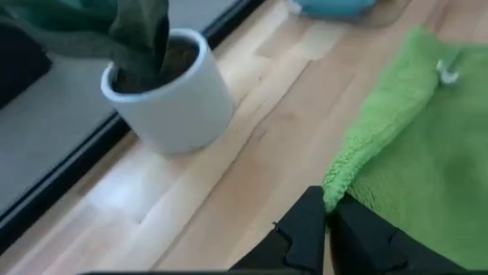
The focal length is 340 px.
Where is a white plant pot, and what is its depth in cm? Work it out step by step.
Position in the image: (179, 114)
Opposite edges: (126, 121), (218, 71)
Span in pixels = sqrt((218 - 126)**2 + (121 - 71)**2) = 105 px
Real span ~ 8.9 cm
Distance from the camera = focal length * real span / span in pixels = 340 * 8.9 / 105 = 28.8 cm
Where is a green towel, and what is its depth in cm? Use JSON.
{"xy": [481, 159], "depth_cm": 24.6}
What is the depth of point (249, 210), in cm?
26.8
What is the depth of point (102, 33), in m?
0.224
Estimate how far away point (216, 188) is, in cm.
28.7
